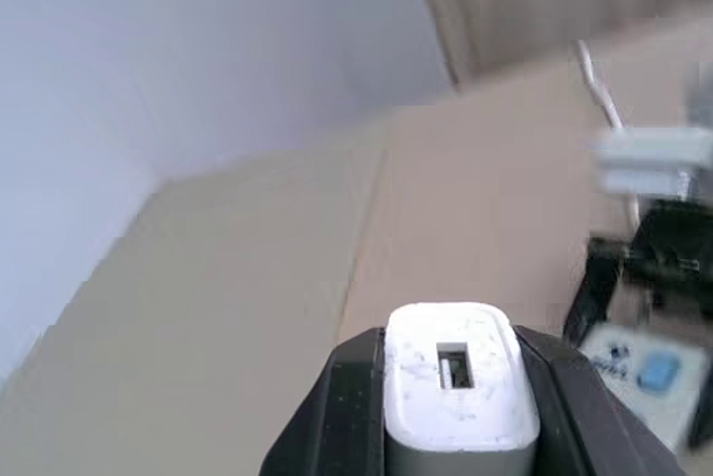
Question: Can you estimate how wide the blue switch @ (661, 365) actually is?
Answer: ~14 millimetres

